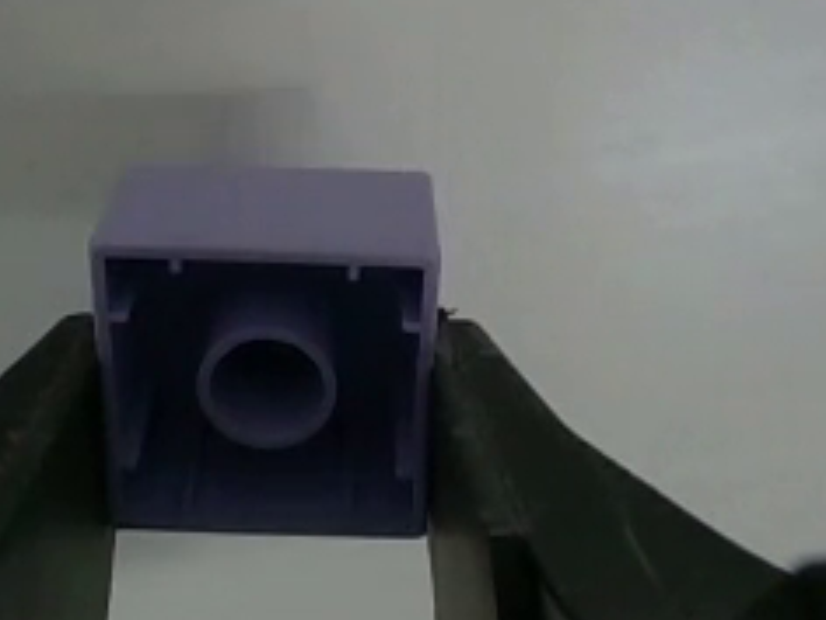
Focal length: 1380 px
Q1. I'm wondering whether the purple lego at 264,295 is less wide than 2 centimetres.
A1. no

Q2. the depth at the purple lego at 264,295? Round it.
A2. 5 inches

